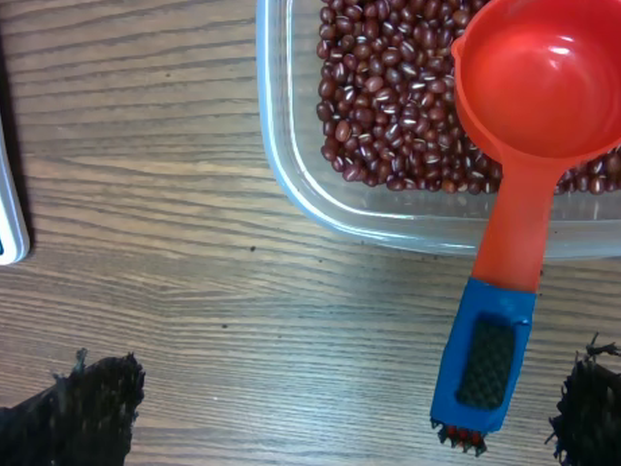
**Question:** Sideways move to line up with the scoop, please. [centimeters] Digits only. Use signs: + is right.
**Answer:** 7.4

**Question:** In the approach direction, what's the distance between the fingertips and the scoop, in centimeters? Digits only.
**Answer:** 9.3

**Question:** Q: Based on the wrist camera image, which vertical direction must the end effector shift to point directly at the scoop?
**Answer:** up

